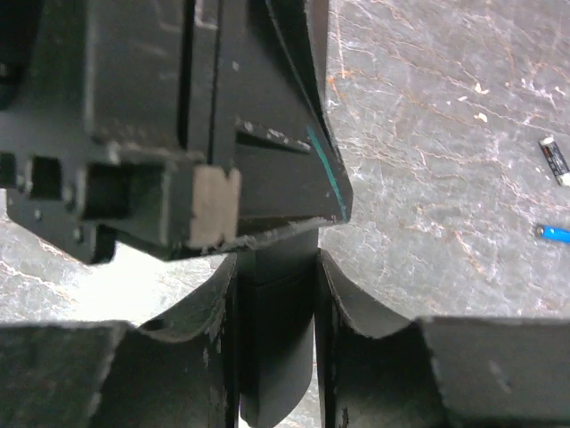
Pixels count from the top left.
Range to the blue battery at <554, 234>? Report lengths in centimeters. Reply in plain English. Somewhere near 27.8cm.
Please compute the straight-line distance between the dark battery at <554, 159> and pixel <463, 224>. Report lengths in centimeters. Reply in plain English. Best guess: 9.5cm.
Looking at this photo, is pixel <239, 333> or pixel <463, 224> farther from where the picture was taken? Reply in plain English. Pixel <463, 224> sits farther back.
Pixel <395, 20> closer than pixel <345, 388>? Answer yes or no. no
Range to pixel <306, 326>? Report lengths in centimeters. Reply in plain English. Roughly 13.3cm.
